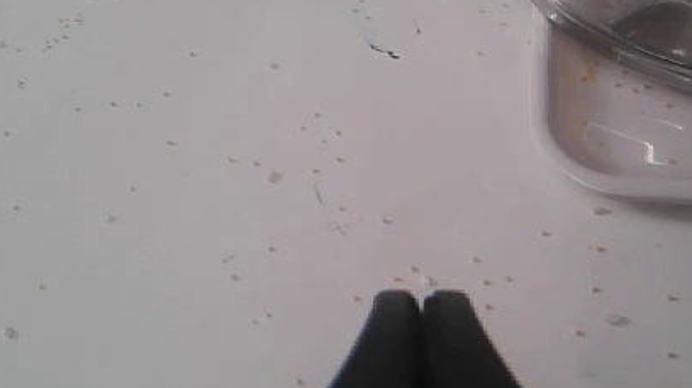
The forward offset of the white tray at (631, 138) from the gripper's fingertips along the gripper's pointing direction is 6.4 inches.
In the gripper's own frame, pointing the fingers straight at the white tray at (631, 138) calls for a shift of 2.9 inches right and 1.2 inches down.
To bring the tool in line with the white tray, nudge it right.
